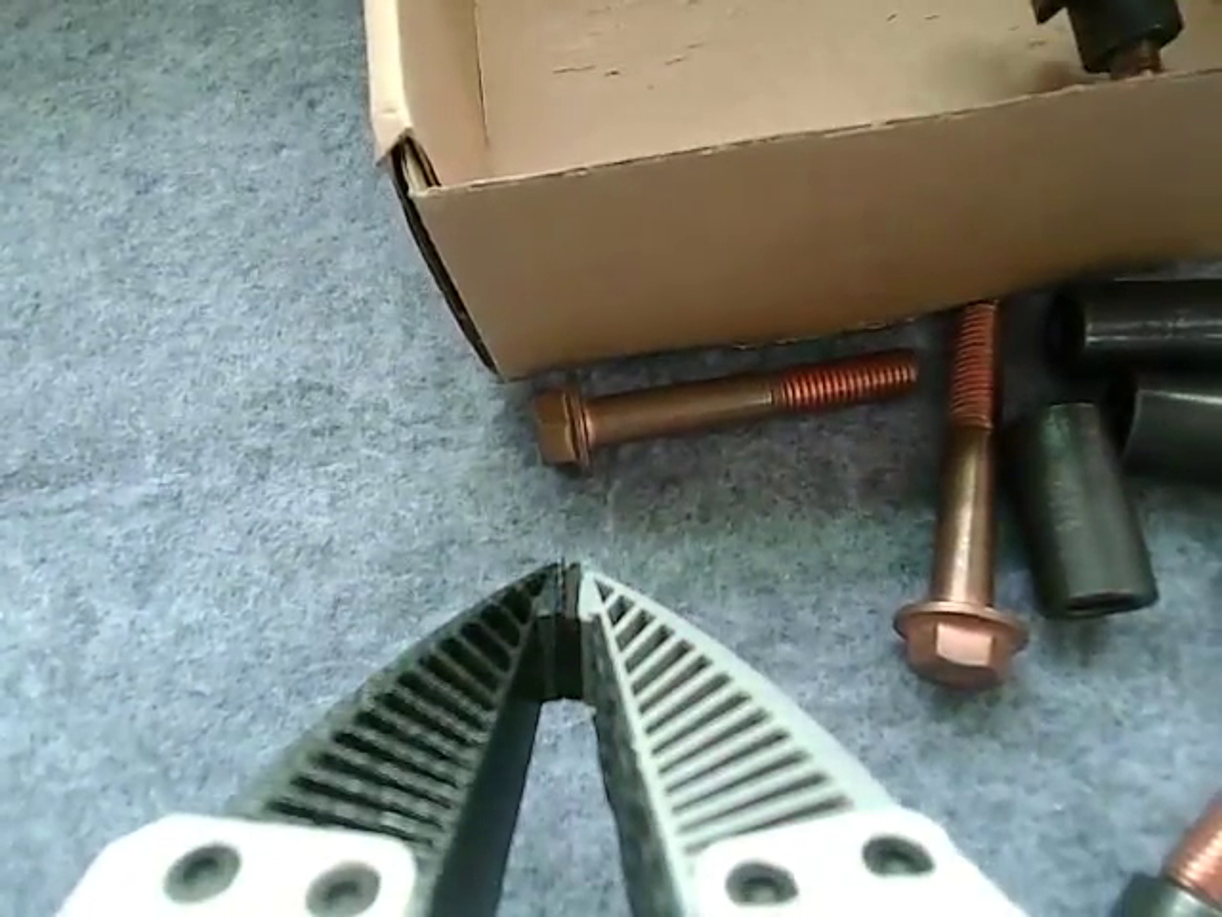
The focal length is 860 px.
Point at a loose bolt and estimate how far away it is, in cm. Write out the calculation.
Position in the image: (726, 405)
Edges: (537, 431), (913, 388)
Apparent size = sqrt((913 - 537)^2 + (431 - 388)^2) = 378 px
Real size ≈ 6.8 cm
Distance = focal length * real size / apparent size = 860 * 6.8 / 378 = 15.5 cm
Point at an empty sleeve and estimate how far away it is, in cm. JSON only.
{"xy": [1081, 507], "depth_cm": 13.2}
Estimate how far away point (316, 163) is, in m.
0.191
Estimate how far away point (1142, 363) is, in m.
0.147
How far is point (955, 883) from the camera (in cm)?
7.0
